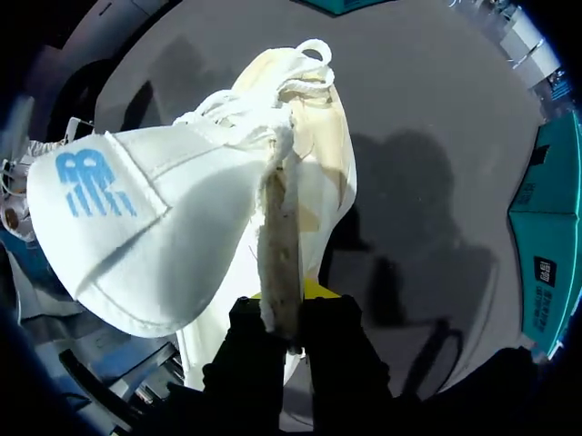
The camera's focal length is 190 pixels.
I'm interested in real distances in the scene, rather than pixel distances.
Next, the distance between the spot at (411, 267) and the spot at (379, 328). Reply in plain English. Straight-line distance, the spot at (411, 267) to the spot at (379, 328): 8.6 cm.
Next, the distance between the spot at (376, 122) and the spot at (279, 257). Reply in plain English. Straight-line distance, the spot at (376, 122) to the spot at (279, 257): 18.7 cm.
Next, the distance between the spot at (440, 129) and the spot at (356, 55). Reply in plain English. Straight-line distance, the spot at (440, 129) to the spot at (356, 55): 14.3 cm.
